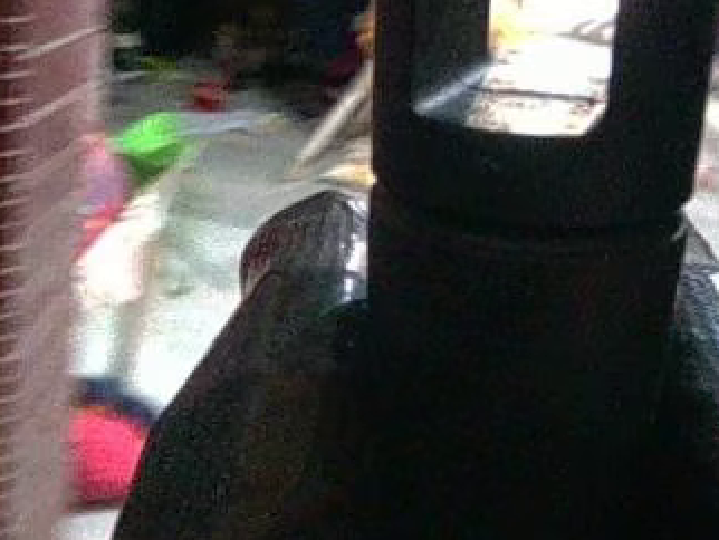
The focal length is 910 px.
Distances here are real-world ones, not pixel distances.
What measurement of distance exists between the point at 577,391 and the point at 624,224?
0.039ft

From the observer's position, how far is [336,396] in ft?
0.22

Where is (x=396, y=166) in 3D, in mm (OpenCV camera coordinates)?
(3, -7, 62)

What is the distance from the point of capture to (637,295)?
60mm

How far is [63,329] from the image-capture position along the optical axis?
852 millimetres

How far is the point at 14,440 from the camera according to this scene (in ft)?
2.53

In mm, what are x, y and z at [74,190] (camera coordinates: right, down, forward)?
(-246, -70, 799)

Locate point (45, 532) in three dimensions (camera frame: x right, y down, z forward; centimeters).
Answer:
(-30.3, 25.2, 92.5)

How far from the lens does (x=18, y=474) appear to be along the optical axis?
2.616 feet

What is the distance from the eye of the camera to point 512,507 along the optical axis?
0.217ft

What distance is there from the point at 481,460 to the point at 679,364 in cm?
1.6

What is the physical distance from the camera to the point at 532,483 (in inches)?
2.57

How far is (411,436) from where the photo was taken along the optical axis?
6.6cm

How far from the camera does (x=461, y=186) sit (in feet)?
0.19

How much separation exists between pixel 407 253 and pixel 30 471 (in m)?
0.84

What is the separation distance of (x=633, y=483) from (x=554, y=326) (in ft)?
0.05
